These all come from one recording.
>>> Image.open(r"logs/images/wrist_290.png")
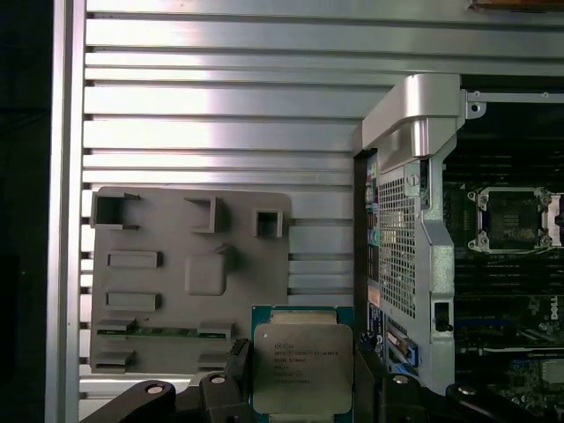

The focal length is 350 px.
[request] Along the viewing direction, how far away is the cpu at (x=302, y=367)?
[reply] 5.9 in
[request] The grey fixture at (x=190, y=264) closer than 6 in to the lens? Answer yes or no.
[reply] no
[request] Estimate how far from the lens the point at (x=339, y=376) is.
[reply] 5.9 in
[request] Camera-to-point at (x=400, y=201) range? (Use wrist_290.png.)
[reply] 11.5 in
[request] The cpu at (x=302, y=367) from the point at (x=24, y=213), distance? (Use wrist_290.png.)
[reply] 54.3 in
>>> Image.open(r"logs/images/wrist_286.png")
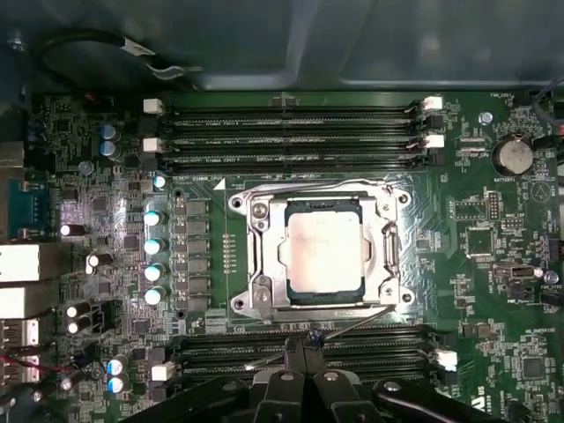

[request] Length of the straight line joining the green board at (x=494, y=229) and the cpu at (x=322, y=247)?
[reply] 4.1 in
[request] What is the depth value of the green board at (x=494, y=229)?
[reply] 8.0 in
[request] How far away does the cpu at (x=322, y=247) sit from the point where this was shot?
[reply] 7.5 in
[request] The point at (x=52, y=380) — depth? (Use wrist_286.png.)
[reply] 7.3 in
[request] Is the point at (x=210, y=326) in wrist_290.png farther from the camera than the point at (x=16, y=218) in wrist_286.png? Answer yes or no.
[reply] yes
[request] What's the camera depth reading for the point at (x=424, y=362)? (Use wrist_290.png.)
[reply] 9.6 in
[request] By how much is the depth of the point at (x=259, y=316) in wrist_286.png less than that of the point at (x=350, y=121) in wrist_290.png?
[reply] 8.4 in
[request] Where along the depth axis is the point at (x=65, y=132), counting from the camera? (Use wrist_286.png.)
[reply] 7.6 in
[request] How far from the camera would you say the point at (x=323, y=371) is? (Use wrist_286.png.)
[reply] 4.5 in
